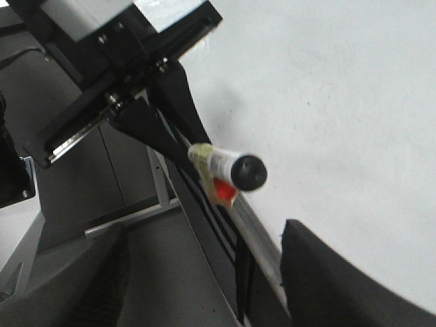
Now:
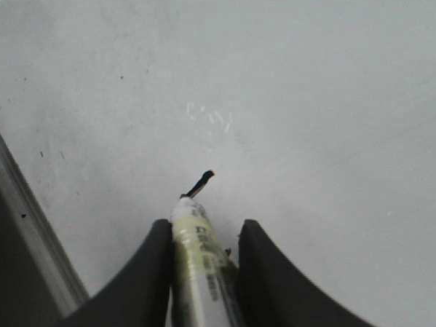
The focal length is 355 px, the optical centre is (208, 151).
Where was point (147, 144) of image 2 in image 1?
[330, 148]
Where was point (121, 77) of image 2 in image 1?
[308, 102]
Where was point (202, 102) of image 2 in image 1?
[378, 114]
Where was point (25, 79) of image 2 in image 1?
[232, 110]
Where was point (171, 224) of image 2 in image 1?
on the gripper
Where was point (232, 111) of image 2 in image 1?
[404, 119]
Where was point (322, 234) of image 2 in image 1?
out of view
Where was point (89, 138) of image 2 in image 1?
[282, 147]
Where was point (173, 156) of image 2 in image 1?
[353, 155]
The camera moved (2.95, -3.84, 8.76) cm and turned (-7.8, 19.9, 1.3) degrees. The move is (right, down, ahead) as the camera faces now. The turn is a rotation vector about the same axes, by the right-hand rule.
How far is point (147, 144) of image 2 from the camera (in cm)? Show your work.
Match in image 1: (330, 148)
Lens distortion: small
With the camera's turn undone = (330, 148) rotated by (7.8, -19.9, -1.3) degrees = (202, 99)
Disparity in x = 202 − 147 = 55 px
Pixels from centre = 202 − 208 = -6 px
Depth = (focal length × move right − pixels from centre × move ahead) ÷ disparity = (355 × 2.95 − (-6) × 8.76) ÷ 55 = (1047.25 − (-52.56)) ÷ 55 = 1099.81 ÷ 55 = 20.0 cm
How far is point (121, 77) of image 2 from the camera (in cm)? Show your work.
Match in image 1: (308, 102)
Lens distortion: small
With the camera's turn undone = (308, 102) rotated by (7.8, -19.9, -1.3) degrees = (181, 53)
Disparity in x = 181 − 121 = 60 px
Pixels from centre = 181 − 208 = -27 px
Depth = (focal length × move right − pixels from centre × move ahead) ÷ disparity = (355 × 2.95 − (-27) × 8.76) ÷ 60 = (1047.25 − (-236.52)) ÷ 60 = 1283.77 ÷ 60 = 21.4 cm
